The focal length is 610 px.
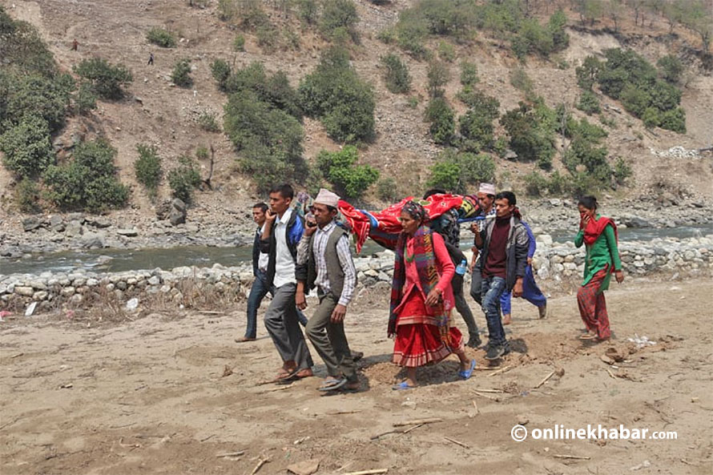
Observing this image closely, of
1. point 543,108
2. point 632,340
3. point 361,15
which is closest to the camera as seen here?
point 632,340

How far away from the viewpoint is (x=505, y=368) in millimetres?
5133

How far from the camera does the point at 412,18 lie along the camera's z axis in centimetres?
4975

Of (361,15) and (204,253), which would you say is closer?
(204,253)

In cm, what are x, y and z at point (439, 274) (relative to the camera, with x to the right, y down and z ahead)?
(63, 28, 467)

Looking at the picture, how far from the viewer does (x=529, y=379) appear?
4.86m

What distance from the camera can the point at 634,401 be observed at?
427 centimetres

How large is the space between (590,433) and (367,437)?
1.37 metres

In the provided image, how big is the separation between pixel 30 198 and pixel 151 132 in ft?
24.6

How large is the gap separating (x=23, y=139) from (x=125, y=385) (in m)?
22.5

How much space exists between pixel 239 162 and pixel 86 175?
6.82 metres

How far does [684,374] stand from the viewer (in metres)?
4.87

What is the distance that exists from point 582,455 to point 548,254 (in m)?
7.29

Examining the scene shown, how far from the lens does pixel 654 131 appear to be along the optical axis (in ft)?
142

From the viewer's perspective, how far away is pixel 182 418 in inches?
170

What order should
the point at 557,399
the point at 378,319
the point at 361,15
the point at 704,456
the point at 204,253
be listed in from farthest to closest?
1. the point at 361,15
2. the point at 204,253
3. the point at 378,319
4. the point at 557,399
5. the point at 704,456

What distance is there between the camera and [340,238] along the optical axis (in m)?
4.67

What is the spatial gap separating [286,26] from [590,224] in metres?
40.5

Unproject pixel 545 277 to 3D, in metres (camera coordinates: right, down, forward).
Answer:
(3.07, 0.65, 9.94)

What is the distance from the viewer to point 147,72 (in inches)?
1329

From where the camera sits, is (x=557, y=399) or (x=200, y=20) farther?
(x=200, y=20)

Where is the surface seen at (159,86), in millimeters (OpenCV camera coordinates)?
(-10563, -8089, 32906)
